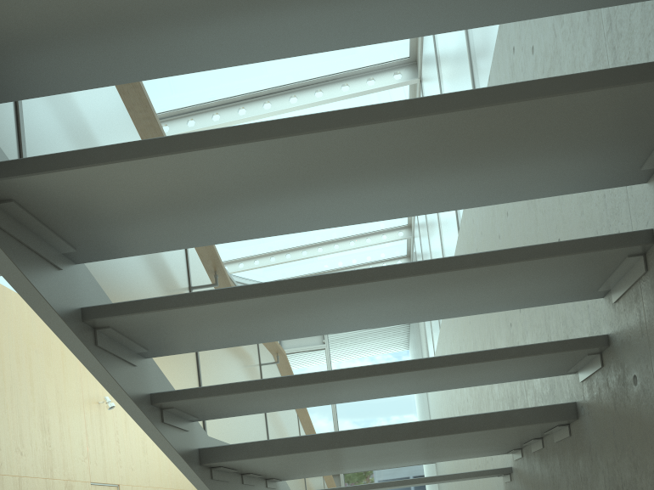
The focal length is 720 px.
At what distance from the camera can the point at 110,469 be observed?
967 centimetres

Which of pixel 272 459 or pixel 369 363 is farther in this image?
pixel 369 363

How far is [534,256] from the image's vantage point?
1.92m

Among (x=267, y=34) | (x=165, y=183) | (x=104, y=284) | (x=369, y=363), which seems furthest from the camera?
(x=369, y=363)

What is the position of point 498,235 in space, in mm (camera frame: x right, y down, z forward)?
(977, -48, 4272)

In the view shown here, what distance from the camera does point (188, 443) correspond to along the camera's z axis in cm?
272

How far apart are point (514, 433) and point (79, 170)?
213cm

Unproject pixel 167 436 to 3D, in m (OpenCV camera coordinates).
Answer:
(-0.57, 0.65, 2.49)

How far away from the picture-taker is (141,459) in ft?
35.7

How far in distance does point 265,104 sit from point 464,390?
13.9ft

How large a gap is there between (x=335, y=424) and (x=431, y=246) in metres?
5.83

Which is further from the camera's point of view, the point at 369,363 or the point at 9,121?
the point at 369,363

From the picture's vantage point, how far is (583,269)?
204cm

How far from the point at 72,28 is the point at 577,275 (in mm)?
1385

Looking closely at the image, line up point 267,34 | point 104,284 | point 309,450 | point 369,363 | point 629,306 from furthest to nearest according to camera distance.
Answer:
1. point 369,363
2. point 309,450
3. point 104,284
4. point 629,306
5. point 267,34

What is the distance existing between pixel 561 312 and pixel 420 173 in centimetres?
141

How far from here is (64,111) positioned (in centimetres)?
228

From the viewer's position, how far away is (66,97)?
2.32 meters

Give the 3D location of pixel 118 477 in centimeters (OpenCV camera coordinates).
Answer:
(-298, 319, 986)

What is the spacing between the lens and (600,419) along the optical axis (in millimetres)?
2418

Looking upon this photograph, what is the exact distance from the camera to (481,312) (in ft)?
7.70

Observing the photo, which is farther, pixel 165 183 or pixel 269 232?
pixel 269 232

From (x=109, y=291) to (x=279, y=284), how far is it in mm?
638
